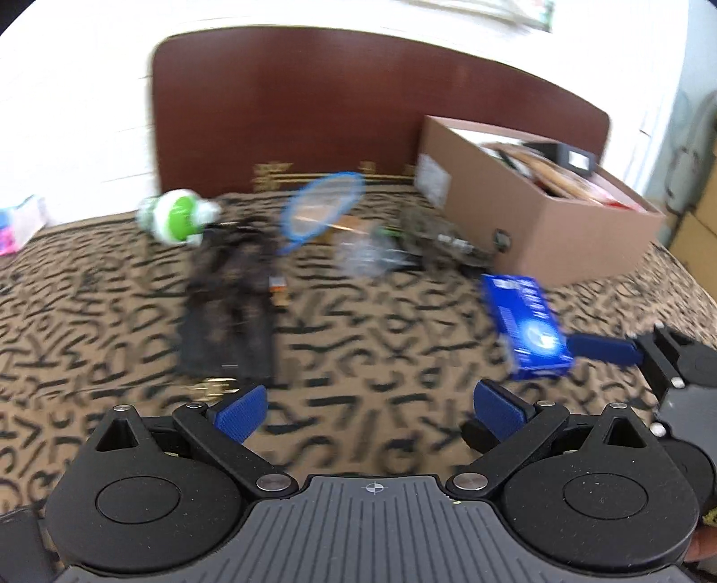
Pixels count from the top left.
**Question:** camera to the blue box distance pls
Use inches. Round it. Answer in JSON.
**Answer:** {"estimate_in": 11}

**Question:** Where in the image can you see the green-white bottle? Answer in JSON.
**Answer:** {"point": [177, 218]}

**Question:** Find a brown cardboard box. Give the pixel, then the depth in inches. Answer in JSON.
**Answer:** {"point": [537, 224], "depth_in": 11}

